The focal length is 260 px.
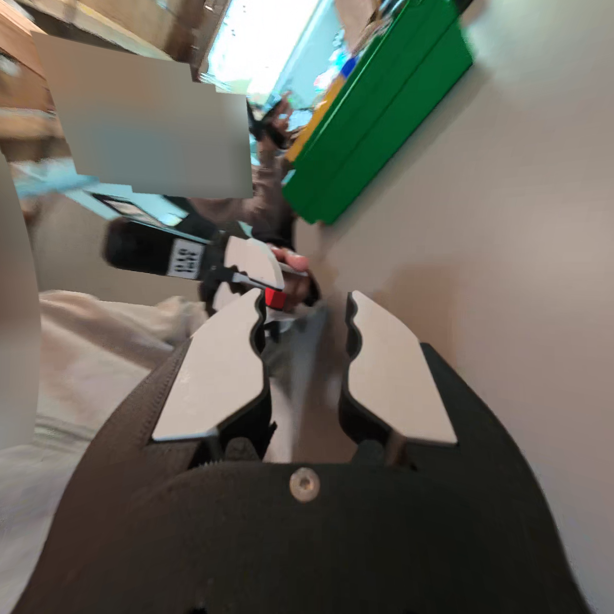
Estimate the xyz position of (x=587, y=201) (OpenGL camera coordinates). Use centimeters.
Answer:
(13.9, 5.2, -12.7)

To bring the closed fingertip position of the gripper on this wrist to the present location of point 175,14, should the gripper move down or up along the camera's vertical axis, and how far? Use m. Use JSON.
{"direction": "up", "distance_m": 4.872}

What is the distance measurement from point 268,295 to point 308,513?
12.7cm

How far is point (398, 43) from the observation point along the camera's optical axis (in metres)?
0.29

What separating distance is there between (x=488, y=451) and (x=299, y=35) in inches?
279.76

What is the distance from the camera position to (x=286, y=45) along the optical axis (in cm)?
498.1

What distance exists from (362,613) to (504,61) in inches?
16.07

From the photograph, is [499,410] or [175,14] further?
[175,14]

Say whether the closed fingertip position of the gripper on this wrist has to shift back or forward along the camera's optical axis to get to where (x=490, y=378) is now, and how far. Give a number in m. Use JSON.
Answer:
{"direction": "back", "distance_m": 0.022}

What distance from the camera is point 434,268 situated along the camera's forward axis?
0.19 meters

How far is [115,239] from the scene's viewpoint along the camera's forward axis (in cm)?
21.2

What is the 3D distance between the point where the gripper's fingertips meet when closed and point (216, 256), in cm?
13.2

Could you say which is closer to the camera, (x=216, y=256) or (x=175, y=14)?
(x=216, y=256)

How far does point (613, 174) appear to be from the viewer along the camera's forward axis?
12.4 cm

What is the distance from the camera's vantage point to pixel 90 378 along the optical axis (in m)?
0.27

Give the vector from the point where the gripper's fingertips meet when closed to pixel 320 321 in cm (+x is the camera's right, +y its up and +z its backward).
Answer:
(1.6, -2.3, -15.2)

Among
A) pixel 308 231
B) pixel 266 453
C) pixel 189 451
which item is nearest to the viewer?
pixel 189 451

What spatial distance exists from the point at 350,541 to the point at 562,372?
0.371 feet

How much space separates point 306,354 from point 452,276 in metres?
0.16

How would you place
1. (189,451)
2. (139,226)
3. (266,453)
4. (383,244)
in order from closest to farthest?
(189,451) < (139,226) < (266,453) < (383,244)

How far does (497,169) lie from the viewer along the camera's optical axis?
19.0cm

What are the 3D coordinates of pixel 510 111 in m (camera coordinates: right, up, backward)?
(0.166, 0.160, -0.211)

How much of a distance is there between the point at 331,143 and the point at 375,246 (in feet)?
0.60

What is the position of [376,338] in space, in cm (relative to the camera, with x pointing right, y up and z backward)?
(2.6, -1.2, -9.6)

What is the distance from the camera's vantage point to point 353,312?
115mm

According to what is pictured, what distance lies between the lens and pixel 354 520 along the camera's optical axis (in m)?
0.05

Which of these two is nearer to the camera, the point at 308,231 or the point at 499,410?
the point at 499,410
